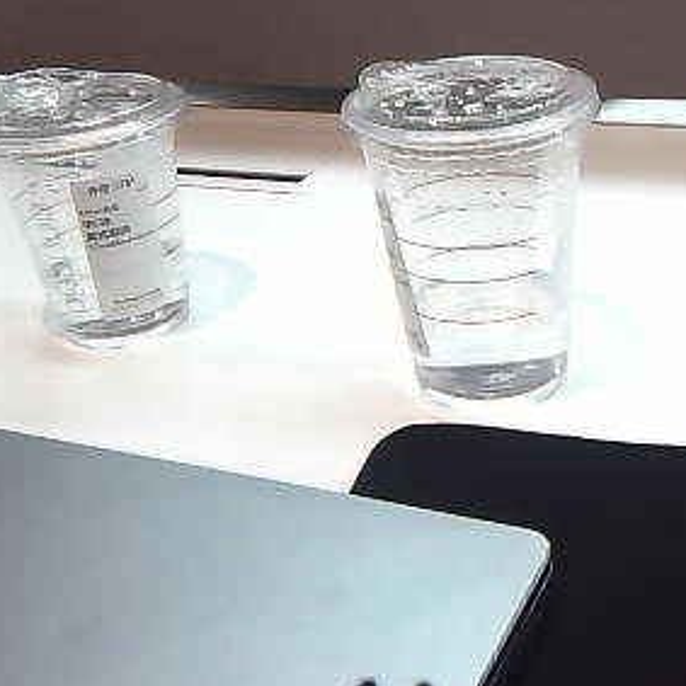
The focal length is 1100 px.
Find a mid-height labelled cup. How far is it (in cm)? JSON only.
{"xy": [471, 141], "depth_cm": 37.1}
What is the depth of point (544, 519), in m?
0.369
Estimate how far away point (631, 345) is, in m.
0.478
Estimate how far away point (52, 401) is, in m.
0.465
